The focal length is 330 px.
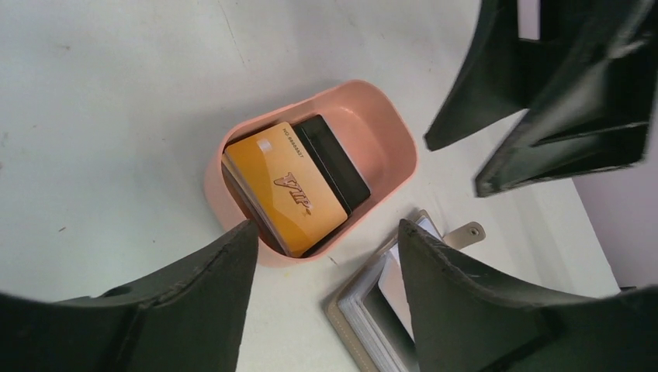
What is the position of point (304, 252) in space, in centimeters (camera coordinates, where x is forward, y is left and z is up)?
(22.6, 1.8, -4.4)

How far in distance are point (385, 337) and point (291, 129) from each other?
17.1 centimetres

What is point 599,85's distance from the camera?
0.158 metres

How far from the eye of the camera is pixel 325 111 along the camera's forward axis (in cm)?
31.3

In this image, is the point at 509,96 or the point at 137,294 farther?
the point at 509,96

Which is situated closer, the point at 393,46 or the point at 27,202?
the point at 27,202

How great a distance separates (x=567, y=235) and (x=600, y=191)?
205 millimetres

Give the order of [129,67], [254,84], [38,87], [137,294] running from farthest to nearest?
[254,84] > [129,67] > [38,87] > [137,294]

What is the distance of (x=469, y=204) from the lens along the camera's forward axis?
408 mm

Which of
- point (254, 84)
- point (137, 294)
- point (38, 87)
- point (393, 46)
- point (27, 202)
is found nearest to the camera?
point (137, 294)

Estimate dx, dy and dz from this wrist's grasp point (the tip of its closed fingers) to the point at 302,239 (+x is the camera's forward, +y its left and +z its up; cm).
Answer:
(7.3, 1.7, -1.7)

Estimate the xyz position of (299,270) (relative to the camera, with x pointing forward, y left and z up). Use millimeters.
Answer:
(250, 24, -62)

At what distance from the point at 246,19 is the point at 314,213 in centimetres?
19.8

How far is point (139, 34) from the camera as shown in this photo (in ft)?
0.791

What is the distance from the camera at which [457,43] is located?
551 millimetres

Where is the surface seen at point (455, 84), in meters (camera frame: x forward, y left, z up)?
(0.225, -0.085, 0.070)

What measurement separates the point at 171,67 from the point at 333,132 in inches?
5.60

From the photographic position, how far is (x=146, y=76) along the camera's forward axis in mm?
233

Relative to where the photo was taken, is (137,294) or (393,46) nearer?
(137,294)

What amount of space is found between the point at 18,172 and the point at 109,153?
43 millimetres

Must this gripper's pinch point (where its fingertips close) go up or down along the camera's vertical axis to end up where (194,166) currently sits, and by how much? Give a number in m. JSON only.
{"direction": "up", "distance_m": 0.032}

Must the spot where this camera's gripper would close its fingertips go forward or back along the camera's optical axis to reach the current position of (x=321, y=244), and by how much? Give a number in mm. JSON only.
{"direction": "forward", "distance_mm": 91}

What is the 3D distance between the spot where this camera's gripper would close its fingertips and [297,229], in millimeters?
77

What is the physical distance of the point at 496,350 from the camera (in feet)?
0.200

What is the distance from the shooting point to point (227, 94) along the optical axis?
266mm

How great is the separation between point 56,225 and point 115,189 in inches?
1.34

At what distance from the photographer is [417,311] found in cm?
11.6
